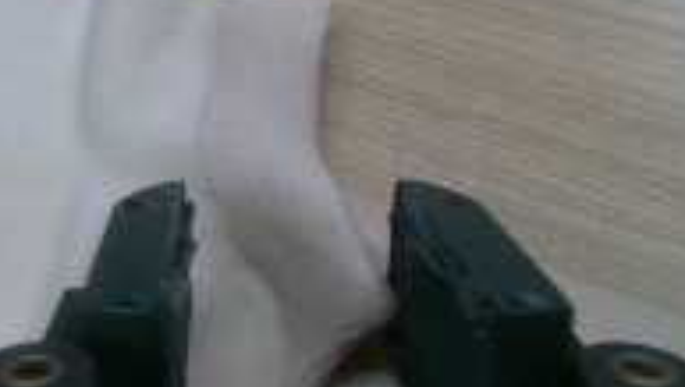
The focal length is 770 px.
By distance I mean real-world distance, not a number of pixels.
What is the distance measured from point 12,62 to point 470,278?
4.00 inches

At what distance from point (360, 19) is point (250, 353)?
69 millimetres

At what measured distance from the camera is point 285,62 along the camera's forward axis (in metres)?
0.119

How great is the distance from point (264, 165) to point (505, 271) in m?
0.035

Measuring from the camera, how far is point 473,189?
0.400 feet

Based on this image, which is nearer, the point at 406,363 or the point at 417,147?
the point at 406,363

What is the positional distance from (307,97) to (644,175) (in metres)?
0.051

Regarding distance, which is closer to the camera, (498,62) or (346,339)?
(346,339)

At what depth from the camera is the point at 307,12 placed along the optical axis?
0.131 m

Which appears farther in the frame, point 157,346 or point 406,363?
point 406,363

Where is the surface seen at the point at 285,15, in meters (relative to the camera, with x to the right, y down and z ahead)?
(-0.010, -0.029, 0.126)

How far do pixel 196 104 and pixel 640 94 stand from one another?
0.227 ft

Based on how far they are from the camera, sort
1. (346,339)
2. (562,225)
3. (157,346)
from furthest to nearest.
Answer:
(562,225), (346,339), (157,346)

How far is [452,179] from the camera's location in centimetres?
12.3

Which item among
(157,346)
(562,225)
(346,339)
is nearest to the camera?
(157,346)

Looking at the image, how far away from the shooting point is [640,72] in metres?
0.130

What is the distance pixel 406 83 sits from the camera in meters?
0.132

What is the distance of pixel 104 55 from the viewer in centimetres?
13.6

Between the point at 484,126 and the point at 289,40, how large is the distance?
0.111 ft

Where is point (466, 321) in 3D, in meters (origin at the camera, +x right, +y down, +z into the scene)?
(0.011, 0.012, 0.074)

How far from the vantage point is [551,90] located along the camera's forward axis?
0.130 meters

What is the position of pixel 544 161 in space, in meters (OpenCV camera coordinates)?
(0.030, -0.005, 0.124)

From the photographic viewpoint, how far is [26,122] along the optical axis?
13.1cm
